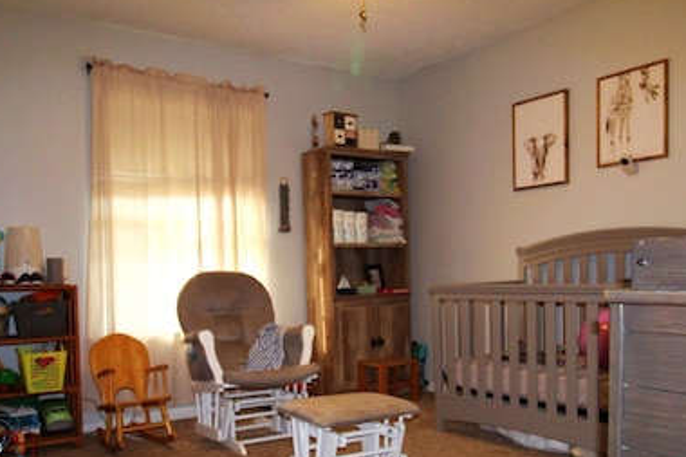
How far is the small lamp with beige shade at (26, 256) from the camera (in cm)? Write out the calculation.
Endpoints: (23, 225), (23, 280)
Real size: about 30.4 cm
Size in the image = 280 - 225 = 55 px
Focal length: about 660 px
Depth = focal length * real size / size in the image = 660 * 30.4 / 55 = 364.8 cm
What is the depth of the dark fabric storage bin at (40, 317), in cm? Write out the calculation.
Endpoints: (12, 313), (69, 313)
Real size: about 30.5 cm
Size in the image = 69 - 12 = 57 px
Depth = focal length * real size / size in the image = 660 * 30.5 / 57 = 353.2 cm
